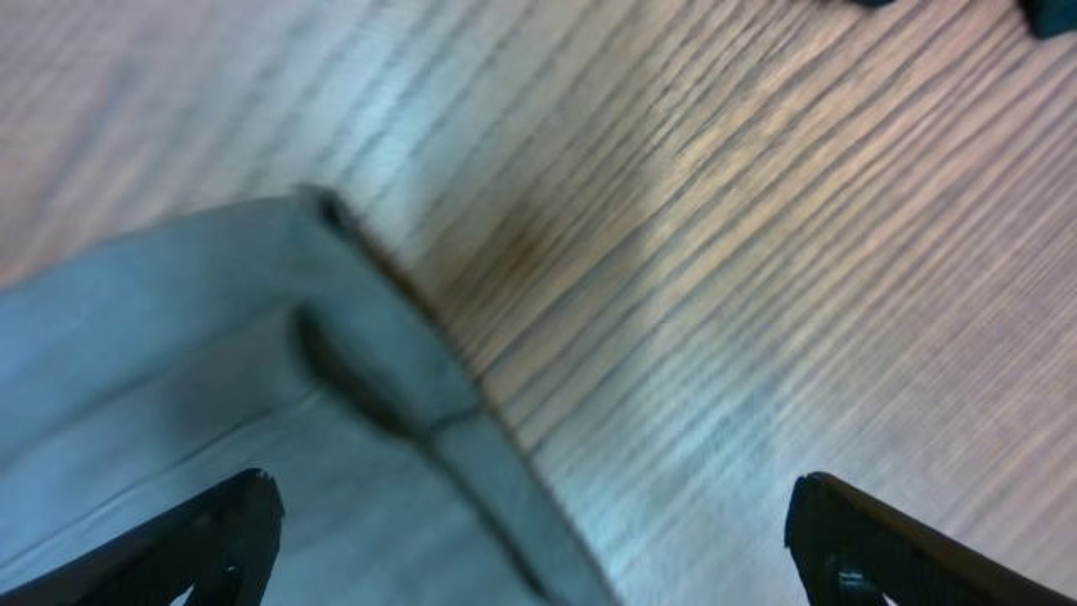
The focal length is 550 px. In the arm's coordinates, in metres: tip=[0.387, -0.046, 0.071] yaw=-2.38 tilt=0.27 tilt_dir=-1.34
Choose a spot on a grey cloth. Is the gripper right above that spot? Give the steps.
Grey cloth: pixel (219, 350)
Spot straight below the gripper: (501, 374)
Gap right in the picture ≈ -0.079 m
Gap up in the picture ≈ 0.009 m
Picture right, in the arm's axes = (cos(yaw), sin(yaw)) = (cos(-2.38), sin(-2.38)) = (-0.724, -0.690)
Picture up, in the arm's axes = (-sin(yaw), cos(yaw)) = (0.690, -0.724)
Move = gap right × picture right + gap up × picture up = -0.079 × (-0.724, -0.690) + 0.009 × (0.690, -0.724) = (0.063, 0.048) m
New position = tip + move = (0.387, -0.046) + (0.063, 0.048) = (0.450, 0.002) m
Distance to move = √(0.063² + 0.048²) = 0.079 m
Lined up (within 0.02 m)? 0.079 ≥ 0.02, so no
